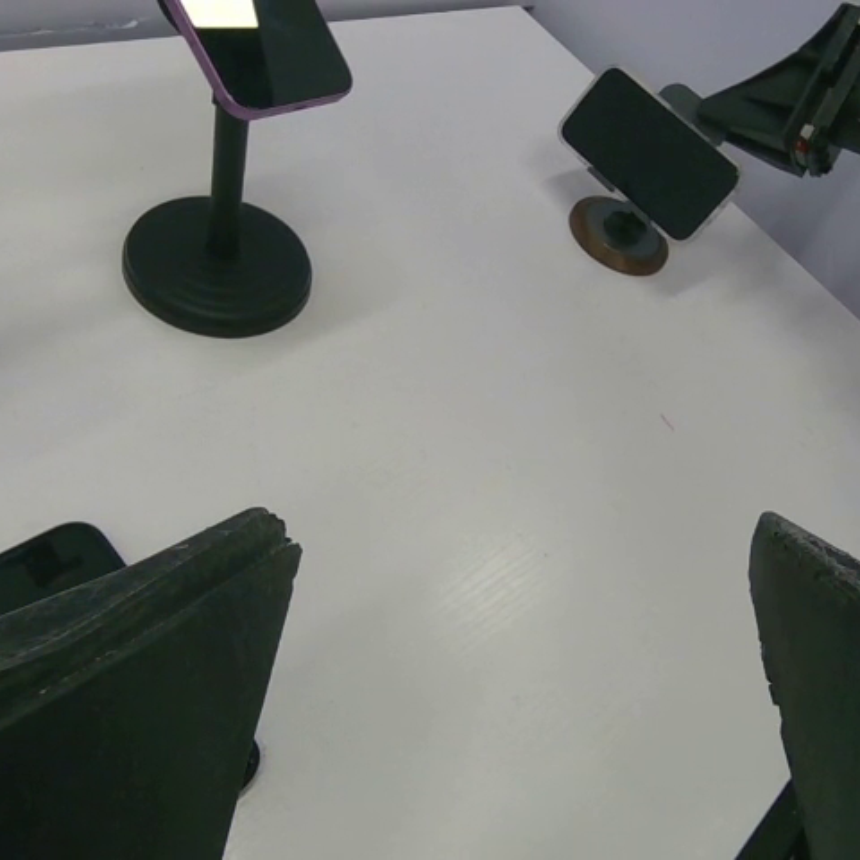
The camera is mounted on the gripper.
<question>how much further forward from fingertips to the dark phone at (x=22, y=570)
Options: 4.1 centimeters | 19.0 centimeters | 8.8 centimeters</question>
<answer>8.8 centimeters</answer>
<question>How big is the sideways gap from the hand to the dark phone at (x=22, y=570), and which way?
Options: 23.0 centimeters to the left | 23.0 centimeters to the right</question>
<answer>23.0 centimeters to the left</answer>
